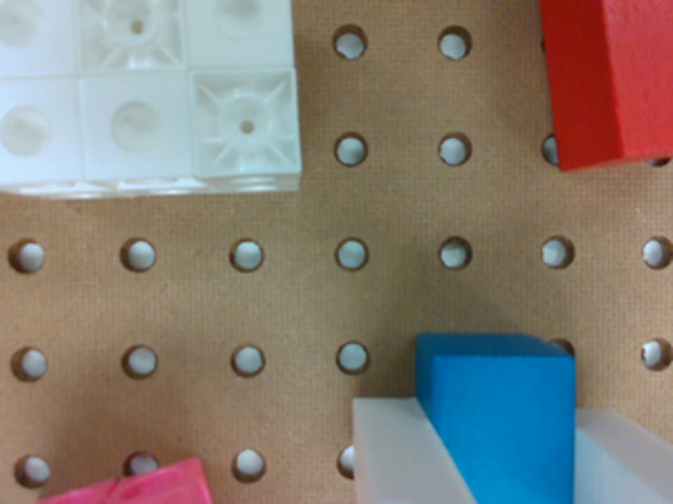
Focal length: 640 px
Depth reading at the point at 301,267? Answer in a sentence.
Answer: The distance between the camera and the point at 301,267 comes out to 15.6 cm.
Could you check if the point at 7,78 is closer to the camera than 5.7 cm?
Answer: no
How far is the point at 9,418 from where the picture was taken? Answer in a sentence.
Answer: The distance between the camera and the point at 9,418 comes out to 15.1 cm.
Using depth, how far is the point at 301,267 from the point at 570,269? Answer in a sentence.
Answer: distance from the point at 301,267 to the point at 570,269 is roughly 6.6 cm
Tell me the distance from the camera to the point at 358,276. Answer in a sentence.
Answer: Seen from the camera, the point at 358,276 lies at a depth of 15.6 cm.
